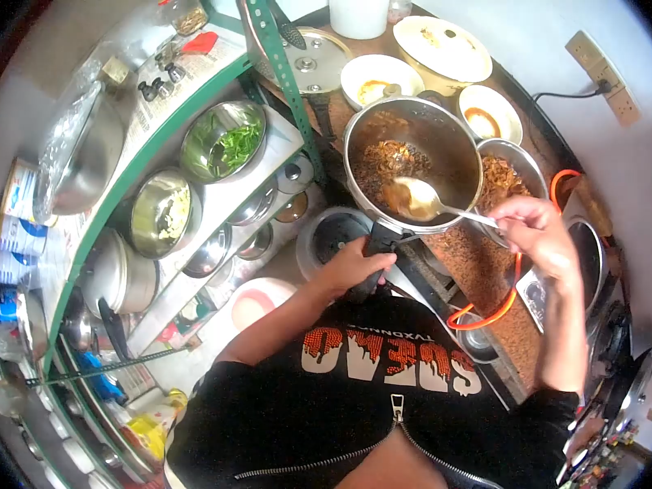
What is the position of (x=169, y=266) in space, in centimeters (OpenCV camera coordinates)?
(-48.8, 6.7, 67.7)

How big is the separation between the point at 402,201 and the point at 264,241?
3.052 ft

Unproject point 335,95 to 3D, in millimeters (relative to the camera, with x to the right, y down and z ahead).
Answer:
(23, -379, 562)

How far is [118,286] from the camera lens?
0.49 m

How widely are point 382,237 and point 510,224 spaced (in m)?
0.21

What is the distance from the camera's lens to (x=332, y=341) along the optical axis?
268mm

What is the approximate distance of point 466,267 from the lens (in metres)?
0.52

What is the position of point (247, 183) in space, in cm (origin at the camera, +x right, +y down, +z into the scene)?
(-22.5, -17.5, 68.5)

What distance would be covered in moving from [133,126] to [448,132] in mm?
665

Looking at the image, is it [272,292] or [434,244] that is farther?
[272,292]

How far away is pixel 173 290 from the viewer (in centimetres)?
88.4

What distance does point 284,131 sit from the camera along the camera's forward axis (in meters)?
0.68

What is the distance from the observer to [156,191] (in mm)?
658

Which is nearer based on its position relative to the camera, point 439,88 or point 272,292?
point 439,88

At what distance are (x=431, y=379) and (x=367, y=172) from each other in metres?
0.44

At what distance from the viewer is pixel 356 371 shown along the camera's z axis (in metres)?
0.24

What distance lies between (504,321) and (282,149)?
2.532 feet

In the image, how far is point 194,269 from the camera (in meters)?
0.87

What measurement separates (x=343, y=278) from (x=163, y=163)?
2.328 feet

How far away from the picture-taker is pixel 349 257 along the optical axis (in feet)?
1.22
